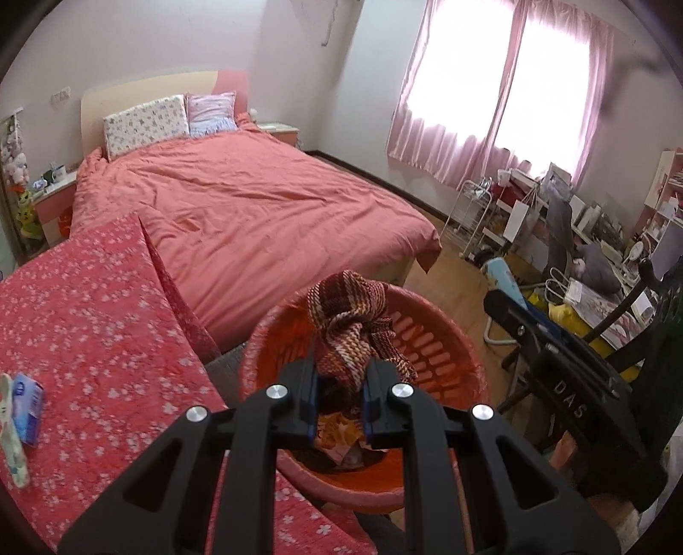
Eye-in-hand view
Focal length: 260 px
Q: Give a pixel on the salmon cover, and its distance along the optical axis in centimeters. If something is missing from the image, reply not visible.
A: (x=255, y=205), 91.8 cm
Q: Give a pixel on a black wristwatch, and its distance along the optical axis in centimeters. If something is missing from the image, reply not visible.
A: not visible
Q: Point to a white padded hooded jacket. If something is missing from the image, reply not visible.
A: not visible
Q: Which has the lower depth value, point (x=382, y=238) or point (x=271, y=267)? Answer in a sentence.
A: Looking at point (x=382, y=238) and point (x=271, y=267), what sits nearer the lens is point (x=271, y=267).
